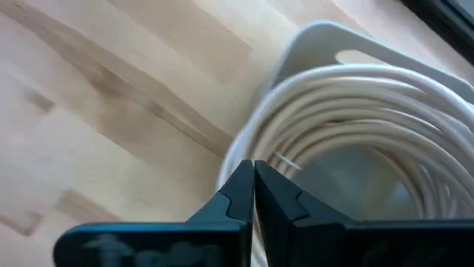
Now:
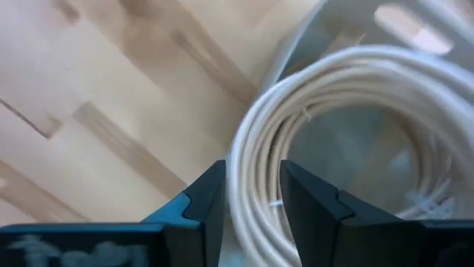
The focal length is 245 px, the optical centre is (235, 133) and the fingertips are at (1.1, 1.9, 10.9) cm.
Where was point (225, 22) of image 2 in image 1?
[196, 85]
